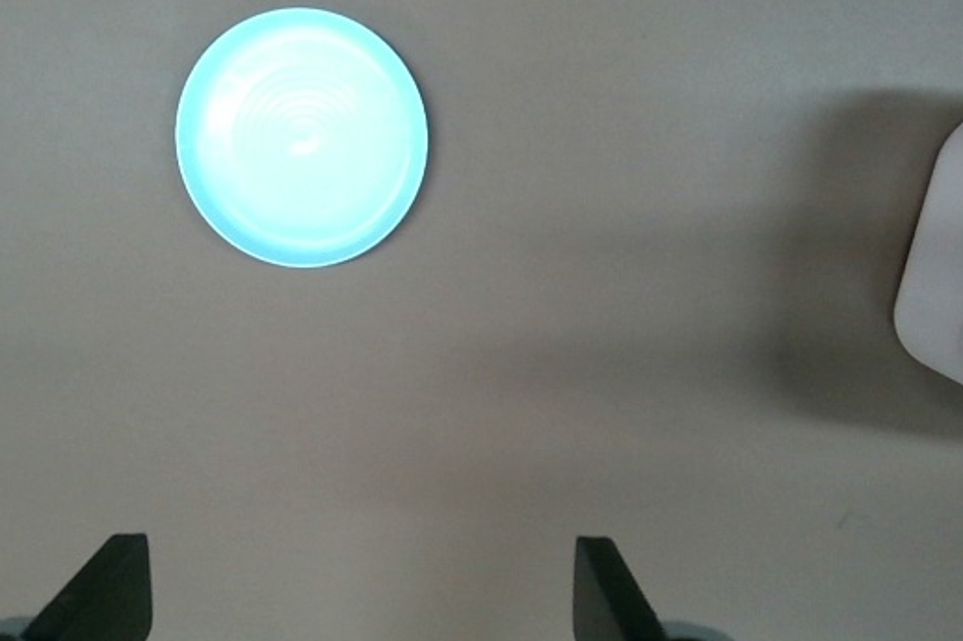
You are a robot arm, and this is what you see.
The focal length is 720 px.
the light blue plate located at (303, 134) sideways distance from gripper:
Left 6.8 centimetres.
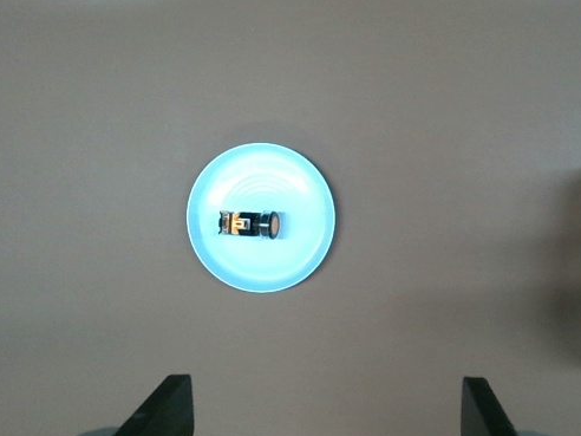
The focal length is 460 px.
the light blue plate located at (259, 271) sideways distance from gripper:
Left 11.4 centimetres.
